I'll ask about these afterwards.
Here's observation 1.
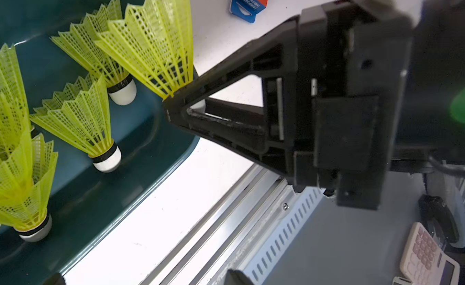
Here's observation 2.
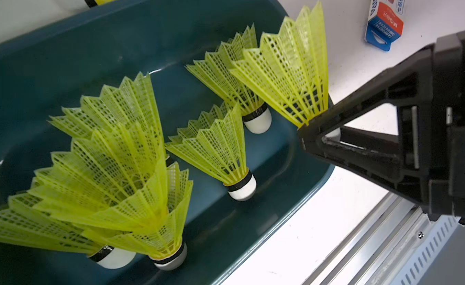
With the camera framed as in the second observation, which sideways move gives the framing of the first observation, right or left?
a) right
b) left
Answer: a
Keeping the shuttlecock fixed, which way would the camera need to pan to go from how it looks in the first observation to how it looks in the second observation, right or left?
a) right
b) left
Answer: b
